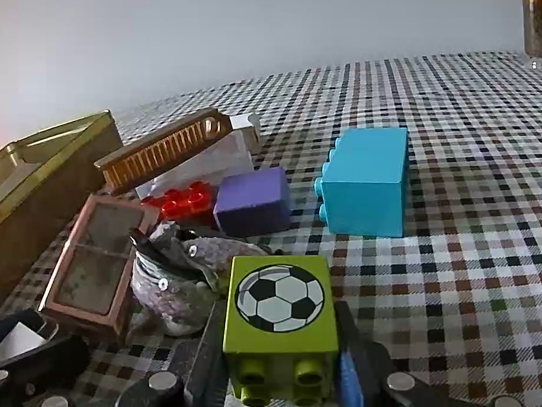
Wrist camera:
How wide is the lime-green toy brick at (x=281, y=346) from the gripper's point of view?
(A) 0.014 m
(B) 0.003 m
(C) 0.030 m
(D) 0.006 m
C
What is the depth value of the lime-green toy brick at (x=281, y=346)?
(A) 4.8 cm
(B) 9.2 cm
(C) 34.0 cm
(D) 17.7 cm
B
